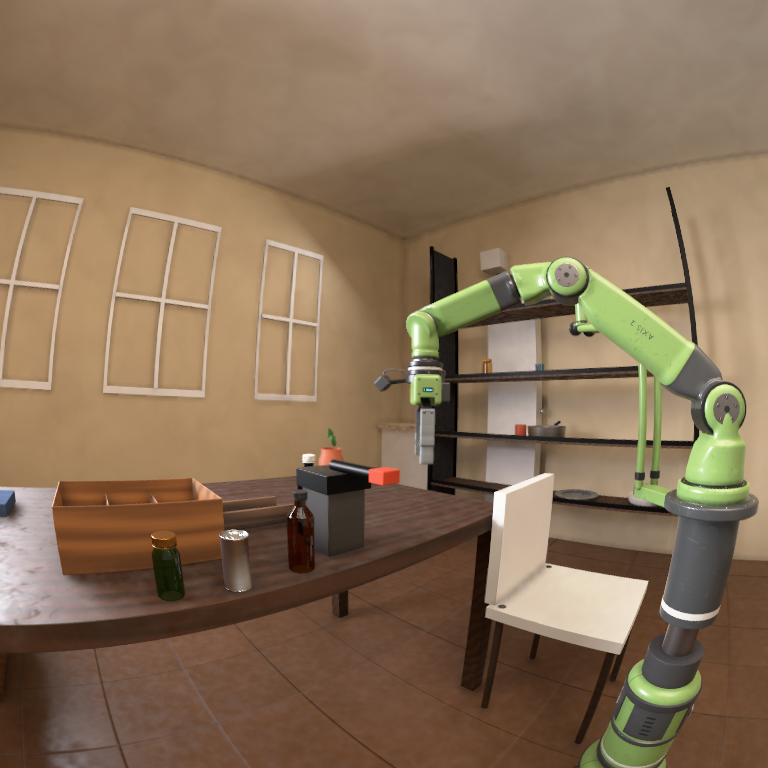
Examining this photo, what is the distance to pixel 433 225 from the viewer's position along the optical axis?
3761mm

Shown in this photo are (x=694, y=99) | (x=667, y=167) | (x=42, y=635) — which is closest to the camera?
(x=42, y=635)

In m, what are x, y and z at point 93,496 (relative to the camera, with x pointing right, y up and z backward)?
(-0.655, -0.254, -0.660)

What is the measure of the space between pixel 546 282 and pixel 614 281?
100.12 inches

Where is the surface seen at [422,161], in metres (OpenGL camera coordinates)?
(0.301, 1.738, -2.622)

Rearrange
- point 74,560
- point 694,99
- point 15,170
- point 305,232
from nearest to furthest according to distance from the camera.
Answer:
1. point 74,560
2. point 694,99
3. point 15,170
4. point 305,232

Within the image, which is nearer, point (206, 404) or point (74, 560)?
point (74, 560)

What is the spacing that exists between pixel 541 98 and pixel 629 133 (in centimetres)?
74.6

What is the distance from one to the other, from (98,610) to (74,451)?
2222 millimetres

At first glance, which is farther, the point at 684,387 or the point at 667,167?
the point at 667,167

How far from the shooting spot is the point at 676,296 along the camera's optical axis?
1.836m

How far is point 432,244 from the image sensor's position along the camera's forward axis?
3868mm

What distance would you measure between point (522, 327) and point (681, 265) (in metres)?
1.406

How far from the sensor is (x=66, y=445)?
1.869m

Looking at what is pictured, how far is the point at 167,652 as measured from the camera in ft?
3.747

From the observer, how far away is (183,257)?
2.478 metres

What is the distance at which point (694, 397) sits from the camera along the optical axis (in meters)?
0.440

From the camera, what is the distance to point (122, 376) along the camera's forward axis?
7.138 ft

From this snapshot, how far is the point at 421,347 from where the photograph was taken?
677mm

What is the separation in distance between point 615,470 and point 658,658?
2416mm

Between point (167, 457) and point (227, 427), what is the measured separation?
1.733ft

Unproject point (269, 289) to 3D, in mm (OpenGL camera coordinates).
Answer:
(-951, 785, -3007)
